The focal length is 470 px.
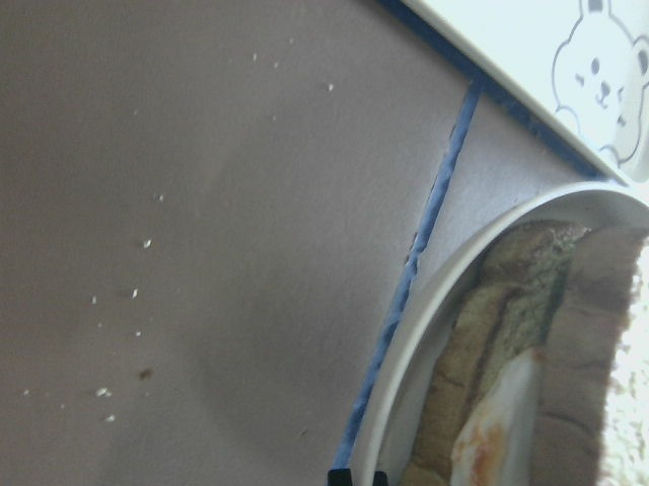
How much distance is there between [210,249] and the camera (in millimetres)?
191

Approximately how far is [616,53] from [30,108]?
34.7cm

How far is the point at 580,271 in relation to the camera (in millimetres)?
152

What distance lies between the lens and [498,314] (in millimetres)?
160

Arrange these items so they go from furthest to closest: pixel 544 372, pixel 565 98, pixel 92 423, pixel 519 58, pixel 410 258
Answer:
pixel 565 98, pixel 519 58, pixel 410 258, pixel 92 423, pixel 544 372

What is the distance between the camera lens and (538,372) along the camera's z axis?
146 millimetres

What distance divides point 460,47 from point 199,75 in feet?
0.46

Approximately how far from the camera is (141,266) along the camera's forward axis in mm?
178

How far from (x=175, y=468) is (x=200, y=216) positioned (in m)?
0.10

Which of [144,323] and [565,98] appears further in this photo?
[565,98]

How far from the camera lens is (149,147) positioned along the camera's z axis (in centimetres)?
17.6

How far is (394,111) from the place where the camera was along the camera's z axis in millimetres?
231

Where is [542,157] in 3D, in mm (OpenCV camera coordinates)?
(134, -55, 291)

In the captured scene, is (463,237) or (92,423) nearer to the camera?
(92,423)

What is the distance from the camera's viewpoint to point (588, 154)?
0.31 m

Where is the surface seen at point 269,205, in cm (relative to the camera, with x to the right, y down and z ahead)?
(-2.4, -1.8, 20.3)

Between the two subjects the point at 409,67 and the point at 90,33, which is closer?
the point at 90,33

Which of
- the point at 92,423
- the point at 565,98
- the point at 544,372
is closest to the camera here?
the point at 544,372

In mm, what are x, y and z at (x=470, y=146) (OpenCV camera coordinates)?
(80, -55, 259)

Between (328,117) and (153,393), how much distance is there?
13.7cm

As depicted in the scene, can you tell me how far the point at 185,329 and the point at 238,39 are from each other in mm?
118

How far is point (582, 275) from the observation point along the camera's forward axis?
0.495 feet

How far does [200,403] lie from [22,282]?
0.08 m
